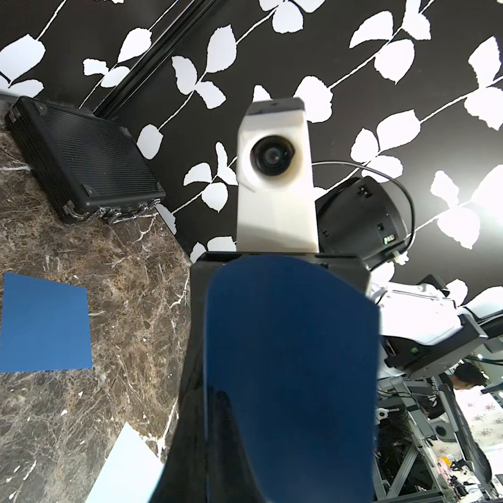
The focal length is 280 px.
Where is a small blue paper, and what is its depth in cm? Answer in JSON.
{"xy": [46, 313], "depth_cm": 38.3}
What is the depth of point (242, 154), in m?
0.132
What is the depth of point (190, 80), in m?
0.751
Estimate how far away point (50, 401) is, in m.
0.331
